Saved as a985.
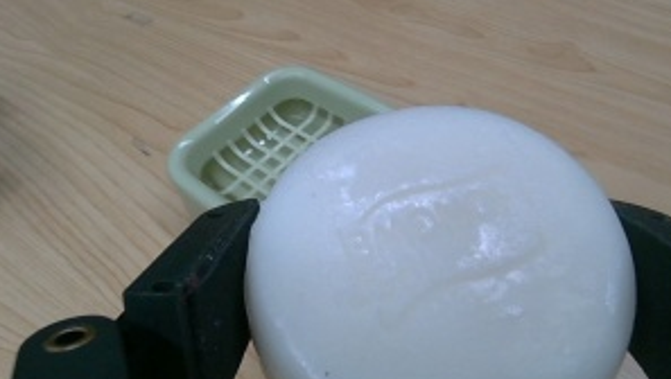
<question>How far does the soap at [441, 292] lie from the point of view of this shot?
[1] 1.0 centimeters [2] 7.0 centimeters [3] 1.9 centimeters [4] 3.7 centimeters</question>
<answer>[2]</answer>
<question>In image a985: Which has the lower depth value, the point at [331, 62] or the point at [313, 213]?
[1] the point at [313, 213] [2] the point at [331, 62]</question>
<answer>[1]</answer>
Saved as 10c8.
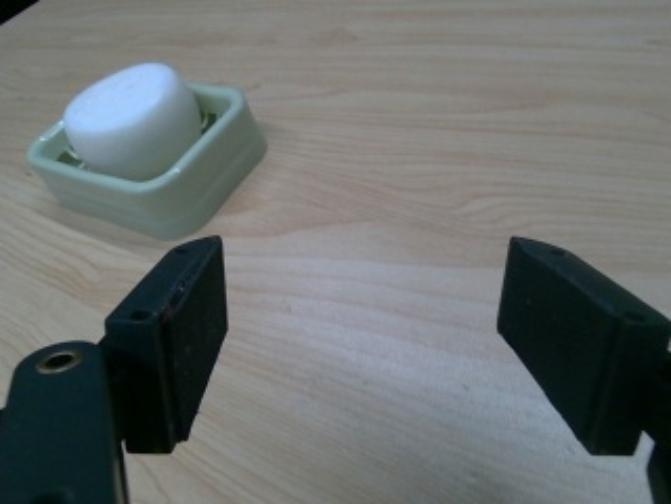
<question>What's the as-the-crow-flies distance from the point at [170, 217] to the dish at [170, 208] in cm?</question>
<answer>0.5 centimeters.</answer>
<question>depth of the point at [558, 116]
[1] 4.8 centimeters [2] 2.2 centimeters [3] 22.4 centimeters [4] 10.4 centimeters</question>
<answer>[3]</answer>
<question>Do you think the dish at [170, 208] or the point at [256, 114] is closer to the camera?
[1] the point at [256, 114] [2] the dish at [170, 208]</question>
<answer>[2]</answer>
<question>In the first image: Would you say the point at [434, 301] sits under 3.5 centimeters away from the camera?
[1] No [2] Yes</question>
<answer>[1]</answer>
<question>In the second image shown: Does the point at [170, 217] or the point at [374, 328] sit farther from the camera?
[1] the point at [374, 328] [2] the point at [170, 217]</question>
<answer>[2]</answer>
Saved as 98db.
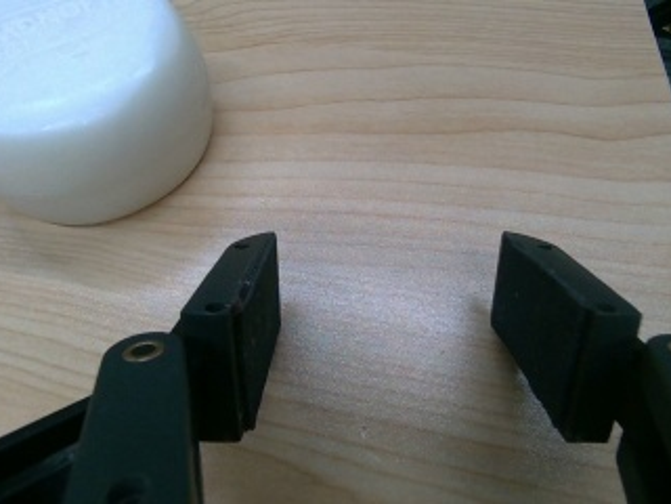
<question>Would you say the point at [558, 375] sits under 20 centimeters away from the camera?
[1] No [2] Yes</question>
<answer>[2]</answer>
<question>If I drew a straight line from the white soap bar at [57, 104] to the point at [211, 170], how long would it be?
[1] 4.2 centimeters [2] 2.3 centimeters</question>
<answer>[1]</answer>
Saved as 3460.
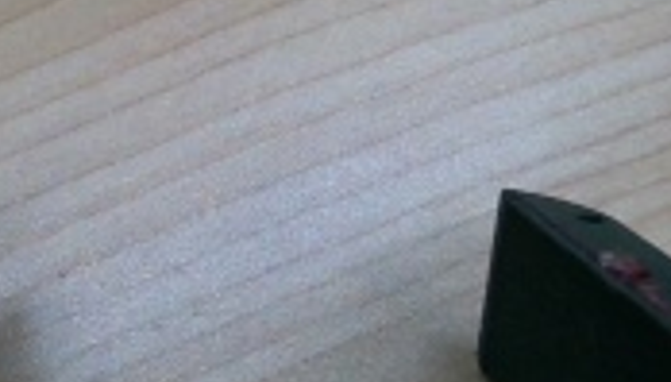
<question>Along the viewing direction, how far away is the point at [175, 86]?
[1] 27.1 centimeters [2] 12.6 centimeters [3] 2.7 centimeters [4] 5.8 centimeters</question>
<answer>[2]</answer>
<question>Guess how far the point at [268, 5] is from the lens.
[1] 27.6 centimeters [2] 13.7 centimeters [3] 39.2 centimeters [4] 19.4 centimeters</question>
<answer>[2]</answer>
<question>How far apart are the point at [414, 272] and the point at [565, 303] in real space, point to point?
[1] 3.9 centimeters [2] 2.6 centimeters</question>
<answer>[1]</answer>
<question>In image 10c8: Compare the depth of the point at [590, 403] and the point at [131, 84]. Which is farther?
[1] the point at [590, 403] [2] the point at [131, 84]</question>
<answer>[2]</answer>
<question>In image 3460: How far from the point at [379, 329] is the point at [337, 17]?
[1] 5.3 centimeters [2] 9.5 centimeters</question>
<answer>[1]</answer>
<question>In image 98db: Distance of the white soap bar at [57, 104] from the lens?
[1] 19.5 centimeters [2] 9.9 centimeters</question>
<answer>[2]</answer>
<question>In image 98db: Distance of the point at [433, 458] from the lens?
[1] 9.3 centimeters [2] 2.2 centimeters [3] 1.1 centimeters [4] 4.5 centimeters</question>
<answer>[1]</answer>
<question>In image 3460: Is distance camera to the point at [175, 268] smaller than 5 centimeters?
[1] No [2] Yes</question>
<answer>[1]</answer>
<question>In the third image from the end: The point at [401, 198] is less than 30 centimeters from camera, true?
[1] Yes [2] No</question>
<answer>[1]</answer>
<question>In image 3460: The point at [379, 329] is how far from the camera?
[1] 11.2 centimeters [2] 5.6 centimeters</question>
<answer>[1]</answer>
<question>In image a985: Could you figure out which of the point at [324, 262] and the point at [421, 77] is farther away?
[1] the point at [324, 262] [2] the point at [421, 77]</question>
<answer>[2]</answer>
